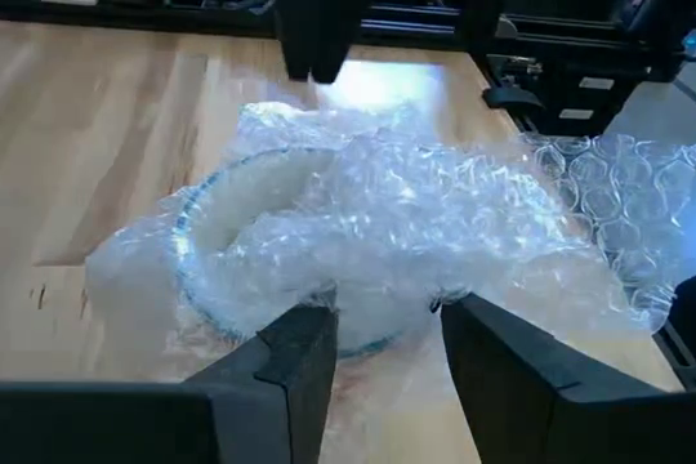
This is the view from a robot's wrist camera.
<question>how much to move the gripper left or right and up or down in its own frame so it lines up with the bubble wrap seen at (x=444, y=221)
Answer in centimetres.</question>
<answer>Go 1.6 centimetres to the right and 2.1 centimetres up.</answer>
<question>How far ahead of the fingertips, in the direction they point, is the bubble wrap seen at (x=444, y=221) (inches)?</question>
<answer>Close to 0.3 inches.</answer>
